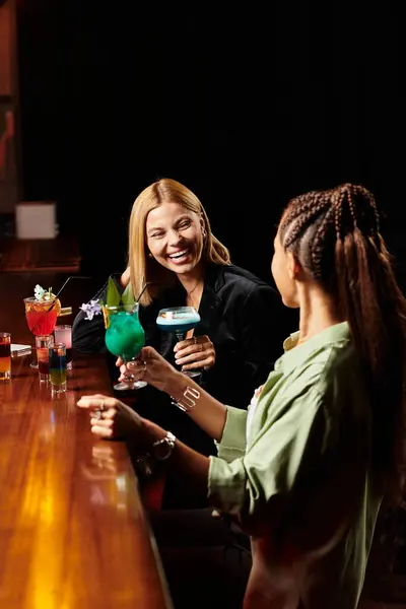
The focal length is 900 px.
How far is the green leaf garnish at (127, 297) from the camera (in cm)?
269.7
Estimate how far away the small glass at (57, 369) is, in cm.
258.6
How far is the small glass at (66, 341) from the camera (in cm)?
292.4
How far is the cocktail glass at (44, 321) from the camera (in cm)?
299.2
